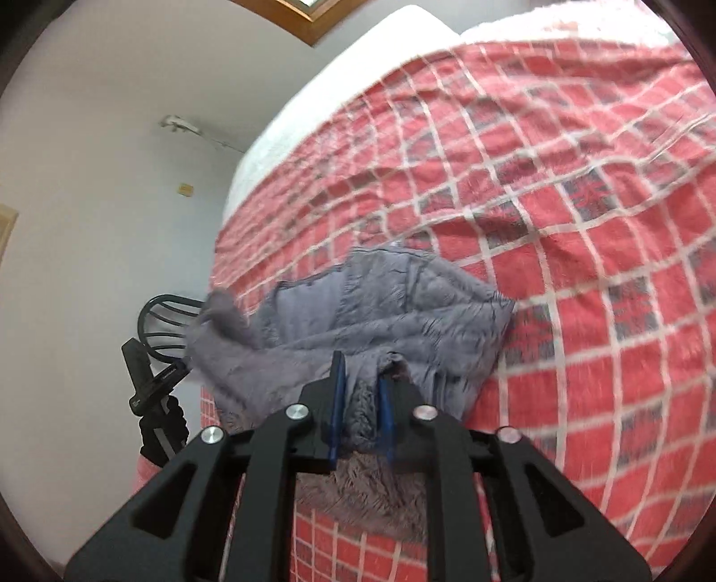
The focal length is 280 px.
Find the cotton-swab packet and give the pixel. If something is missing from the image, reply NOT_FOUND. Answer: NOT_FOUND
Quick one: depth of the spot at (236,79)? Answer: The depth of the spot at (236,79) is 117.4 centimetres.
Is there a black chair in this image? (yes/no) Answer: Yes.
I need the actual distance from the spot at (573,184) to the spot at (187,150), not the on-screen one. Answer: The spot at (187,150) lies at a distance from the spot at (573,184) of about 199.9 centimetres.
